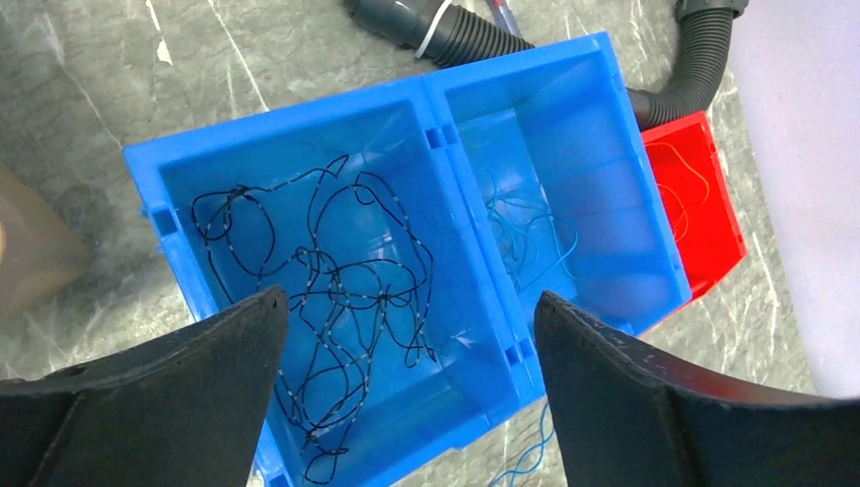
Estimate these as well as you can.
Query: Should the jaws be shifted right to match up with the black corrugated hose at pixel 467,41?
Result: yes
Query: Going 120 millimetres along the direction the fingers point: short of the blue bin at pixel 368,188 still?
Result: yes
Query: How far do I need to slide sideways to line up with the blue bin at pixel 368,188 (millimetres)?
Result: 41 millimetres to the left
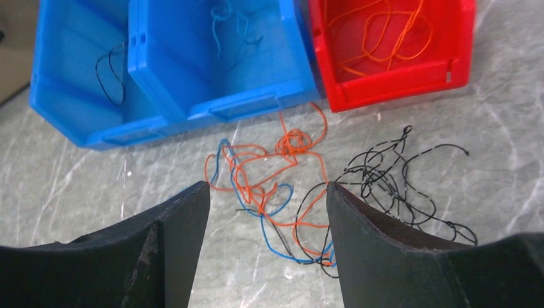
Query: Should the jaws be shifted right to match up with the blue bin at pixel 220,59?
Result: no
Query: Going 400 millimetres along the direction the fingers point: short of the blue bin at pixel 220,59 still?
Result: no
